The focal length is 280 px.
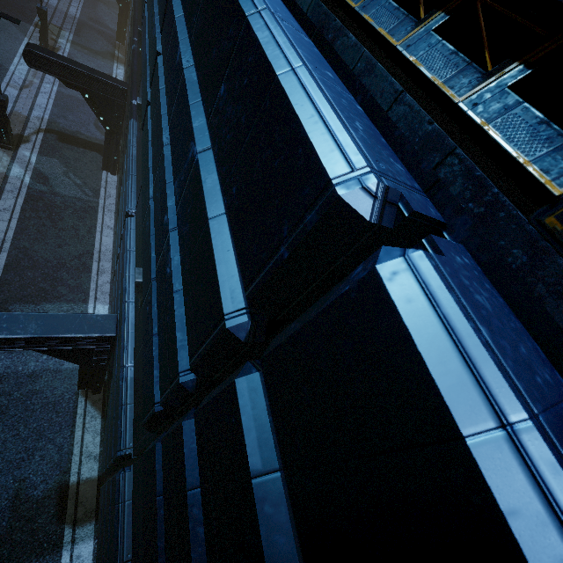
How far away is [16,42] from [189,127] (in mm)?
26366

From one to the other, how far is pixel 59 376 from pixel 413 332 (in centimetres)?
1254

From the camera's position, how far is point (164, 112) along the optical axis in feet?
13.3

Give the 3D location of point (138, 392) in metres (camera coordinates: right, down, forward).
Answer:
(-2.47, 1.93, 4.87)

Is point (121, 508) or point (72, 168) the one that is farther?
point (72, 168)

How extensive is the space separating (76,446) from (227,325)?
11.0 m

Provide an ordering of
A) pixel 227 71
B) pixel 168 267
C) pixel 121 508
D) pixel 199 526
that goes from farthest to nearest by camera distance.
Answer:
pixel 121 508 > pixel 168 267 > pixel 227 71 > pixel 199 526

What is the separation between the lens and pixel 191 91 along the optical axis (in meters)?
2.76

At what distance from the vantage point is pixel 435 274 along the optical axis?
70 centimetres

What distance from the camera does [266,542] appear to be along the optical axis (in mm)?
1064

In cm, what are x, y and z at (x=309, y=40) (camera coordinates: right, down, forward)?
(18, -154, 179)

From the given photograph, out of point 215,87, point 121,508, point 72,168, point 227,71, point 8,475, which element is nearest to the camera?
point 227,71

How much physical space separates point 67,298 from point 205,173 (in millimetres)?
12215

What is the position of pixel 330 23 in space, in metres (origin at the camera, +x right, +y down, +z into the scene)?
(0.29, -1.54, 1.68)

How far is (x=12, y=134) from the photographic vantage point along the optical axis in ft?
44.3

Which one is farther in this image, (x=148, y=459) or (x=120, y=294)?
(x=120, y=294)

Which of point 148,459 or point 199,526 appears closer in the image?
point 199,526

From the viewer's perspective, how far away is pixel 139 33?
430 inches

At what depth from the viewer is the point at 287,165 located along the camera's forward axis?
115 centimetres

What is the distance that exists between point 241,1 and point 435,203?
184cm

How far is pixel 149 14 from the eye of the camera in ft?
23.5

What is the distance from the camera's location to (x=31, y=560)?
7.35 meters

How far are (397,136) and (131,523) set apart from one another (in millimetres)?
6209
